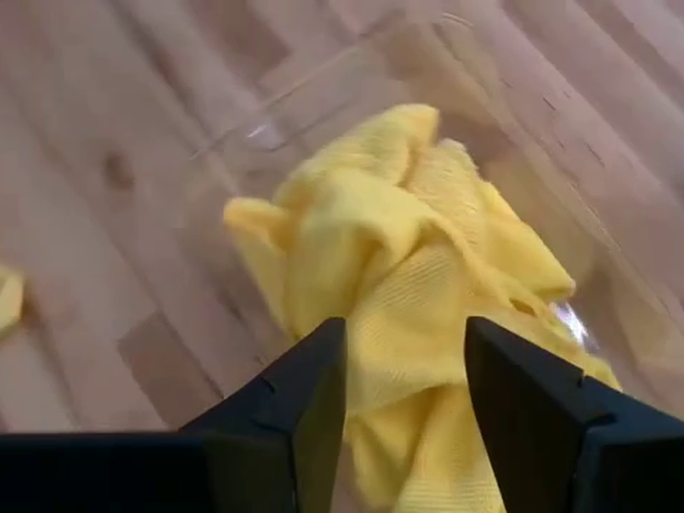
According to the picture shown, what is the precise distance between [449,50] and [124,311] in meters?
0.29

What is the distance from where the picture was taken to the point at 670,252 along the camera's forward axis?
0.929 feet

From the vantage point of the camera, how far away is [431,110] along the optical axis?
0.27 m

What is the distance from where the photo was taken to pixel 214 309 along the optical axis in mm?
317

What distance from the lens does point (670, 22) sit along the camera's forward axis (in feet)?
1.00

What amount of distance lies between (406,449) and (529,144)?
0.21 meters

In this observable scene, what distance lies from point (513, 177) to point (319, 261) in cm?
16.9

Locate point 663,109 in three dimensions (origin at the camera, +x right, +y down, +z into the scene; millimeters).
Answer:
(217, -100, 297)

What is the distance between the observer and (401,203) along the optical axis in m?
0.20

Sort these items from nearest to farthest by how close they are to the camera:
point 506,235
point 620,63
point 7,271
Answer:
point 506,235
point 620,63
point 7,271

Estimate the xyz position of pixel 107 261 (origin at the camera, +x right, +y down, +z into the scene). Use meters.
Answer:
(-0.164, 0.004, 0.332)

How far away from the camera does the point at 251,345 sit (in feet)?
1.02

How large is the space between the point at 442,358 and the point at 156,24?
330mm

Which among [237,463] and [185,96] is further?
[185,96]

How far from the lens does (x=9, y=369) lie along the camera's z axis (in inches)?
12.97

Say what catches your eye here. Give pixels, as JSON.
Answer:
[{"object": "clear plastic rectangular basket", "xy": [331, 99]}]

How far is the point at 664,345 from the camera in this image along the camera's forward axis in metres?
0.28

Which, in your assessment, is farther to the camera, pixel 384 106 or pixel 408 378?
pixel 384 106
